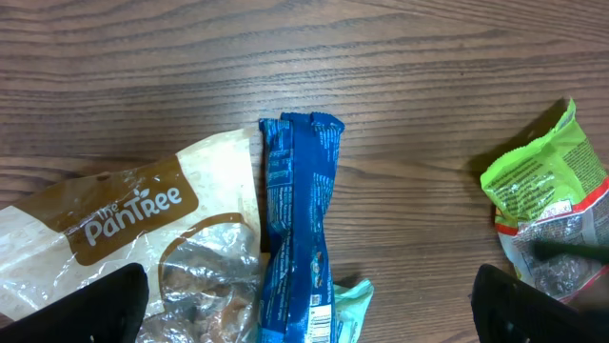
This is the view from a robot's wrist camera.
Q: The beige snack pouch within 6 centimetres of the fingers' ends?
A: no
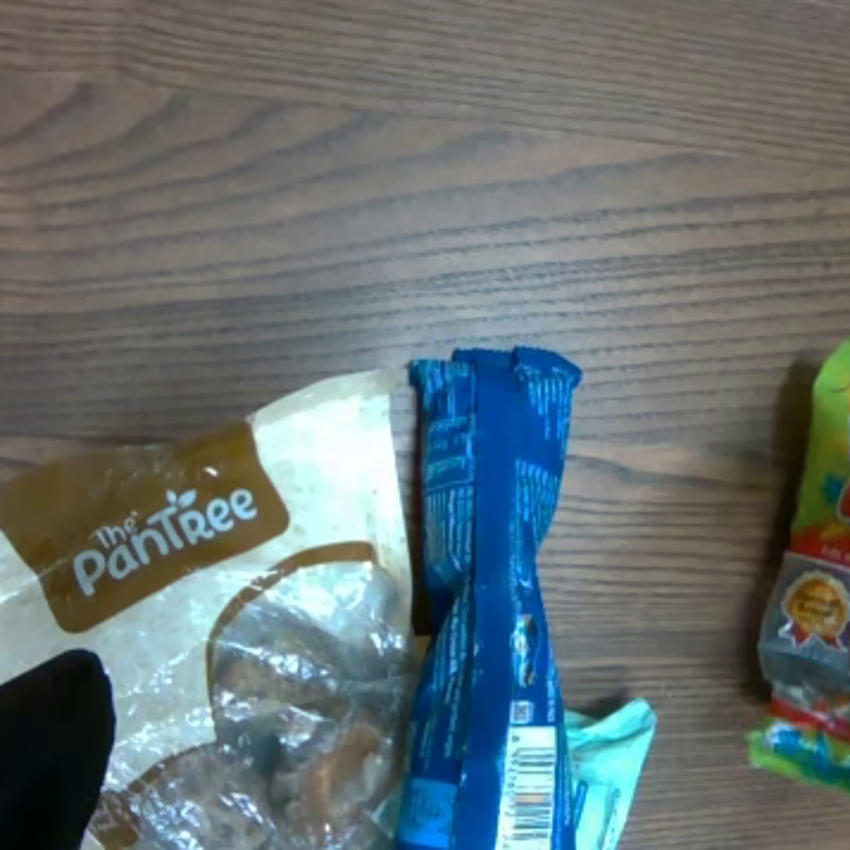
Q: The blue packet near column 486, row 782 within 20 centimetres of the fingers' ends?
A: yes
